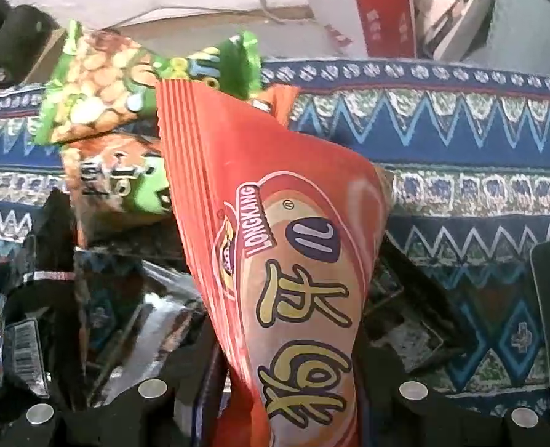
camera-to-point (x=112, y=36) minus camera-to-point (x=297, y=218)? 4.0 inches
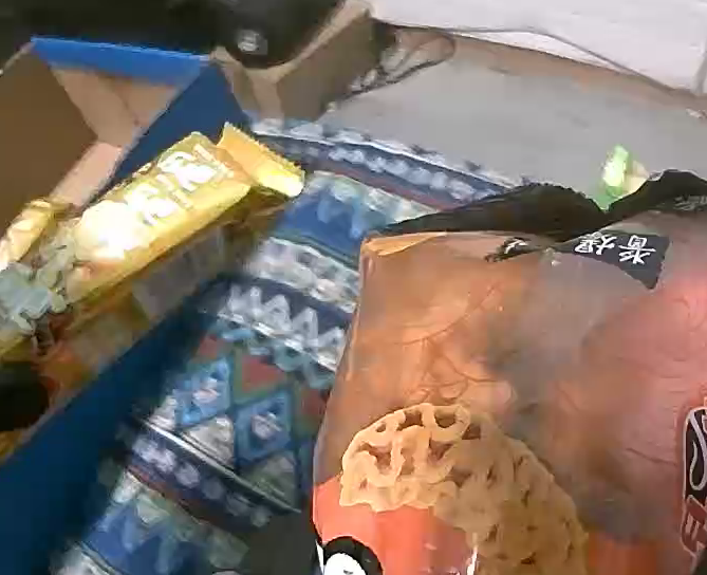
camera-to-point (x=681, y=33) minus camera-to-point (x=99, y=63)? 14.2 inches
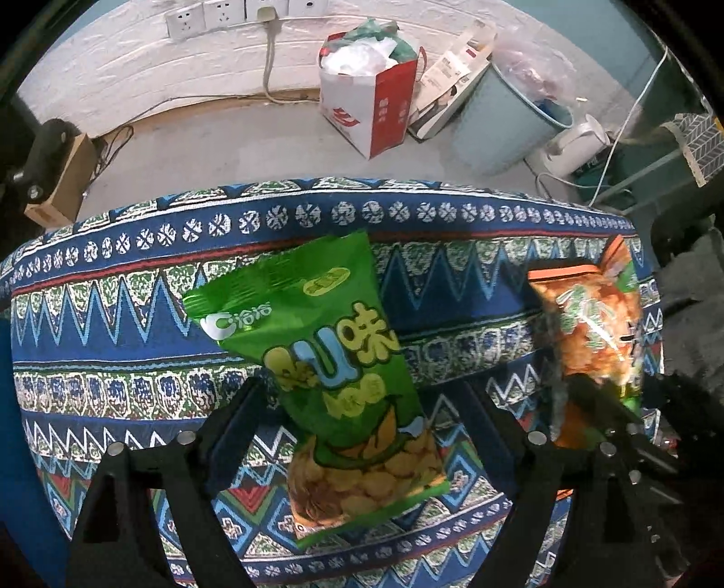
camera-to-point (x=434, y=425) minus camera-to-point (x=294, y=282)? 1.8 inches
